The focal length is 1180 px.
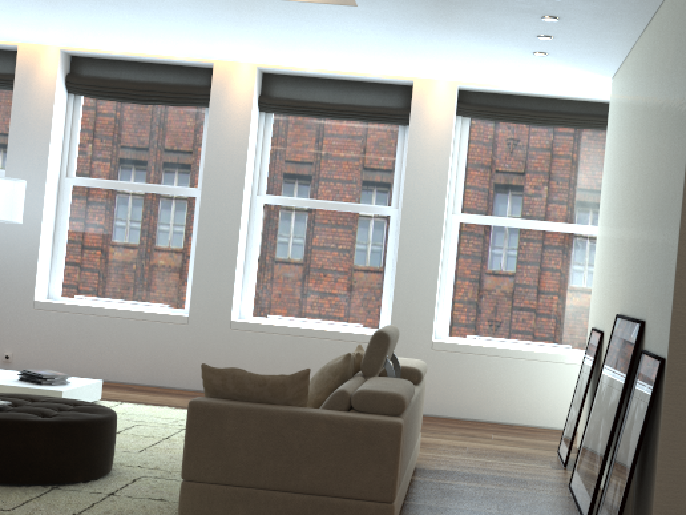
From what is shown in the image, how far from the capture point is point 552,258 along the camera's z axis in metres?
10.8

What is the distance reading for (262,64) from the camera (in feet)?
35.5

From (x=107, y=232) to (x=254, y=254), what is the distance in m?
1.43

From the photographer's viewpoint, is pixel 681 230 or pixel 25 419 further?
pixel 25 419

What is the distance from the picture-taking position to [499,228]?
10.9 meters

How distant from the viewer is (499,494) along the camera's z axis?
704 cm

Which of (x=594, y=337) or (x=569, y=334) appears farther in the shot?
(x=569, y=334)

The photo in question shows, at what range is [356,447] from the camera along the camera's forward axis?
5410 millimetres

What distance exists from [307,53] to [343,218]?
5.95 ft

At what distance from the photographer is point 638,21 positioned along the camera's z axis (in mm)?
7397

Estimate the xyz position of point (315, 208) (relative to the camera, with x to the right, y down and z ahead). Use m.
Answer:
(-0.25, -0.46, 11.07)

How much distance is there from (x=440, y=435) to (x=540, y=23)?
3420 millimetres

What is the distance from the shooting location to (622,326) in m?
7.03

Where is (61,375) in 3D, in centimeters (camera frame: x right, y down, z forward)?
(-208, 88, 888)

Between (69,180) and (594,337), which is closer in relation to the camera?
(594,337)

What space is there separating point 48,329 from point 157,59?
2.68 m

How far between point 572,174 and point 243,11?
3.85m

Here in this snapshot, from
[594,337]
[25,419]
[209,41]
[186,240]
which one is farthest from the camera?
[186,240]

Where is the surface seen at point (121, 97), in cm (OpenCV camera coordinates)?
(-208, -150, 1123)

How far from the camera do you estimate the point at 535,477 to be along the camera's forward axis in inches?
306

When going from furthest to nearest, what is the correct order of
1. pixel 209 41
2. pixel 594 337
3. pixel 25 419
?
1. pixel 209 41
2. pixel 594 337
3. pixel 25 419

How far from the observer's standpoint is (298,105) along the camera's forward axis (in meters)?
11.0

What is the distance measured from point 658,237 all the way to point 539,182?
4.79 meters
